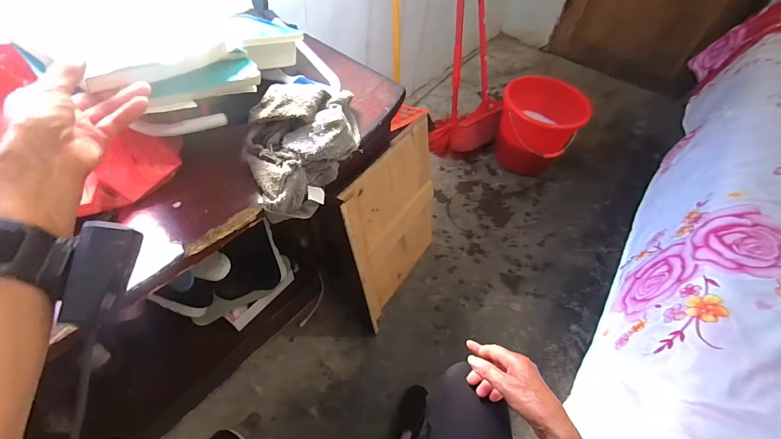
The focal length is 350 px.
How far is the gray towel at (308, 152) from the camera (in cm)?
49.0
